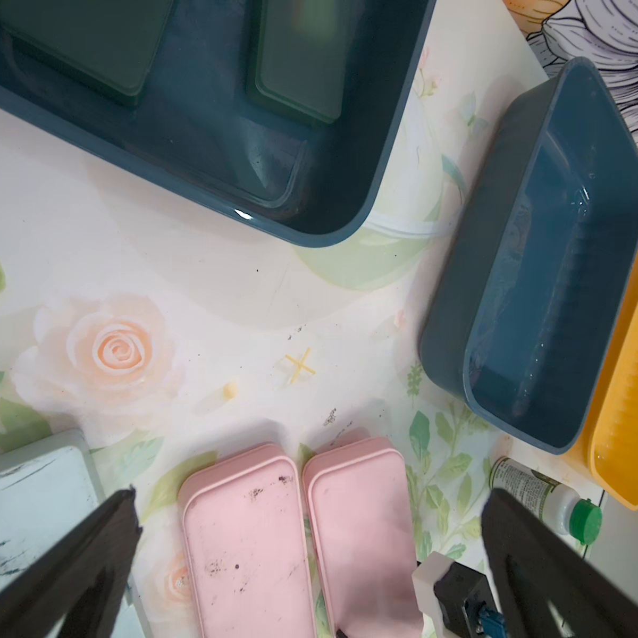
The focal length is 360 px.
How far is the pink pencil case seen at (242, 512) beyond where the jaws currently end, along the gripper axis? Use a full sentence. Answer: Counting only the direction the gripper points, the pink pencil case seen at (242, 512) is ahead of the jaw tips by 10.4 centimetres.
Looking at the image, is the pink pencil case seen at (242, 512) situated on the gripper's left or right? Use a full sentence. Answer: Relative to the gripper, the pink pencil case seen at (242, 512) is on the left.
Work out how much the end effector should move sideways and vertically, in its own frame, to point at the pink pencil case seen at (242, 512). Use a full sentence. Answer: The alignment correction needed for the pink pencil case seen at (242, 512) in gripper coordinates is 5.2 centimetres to the left and 14.9 centimetres down.
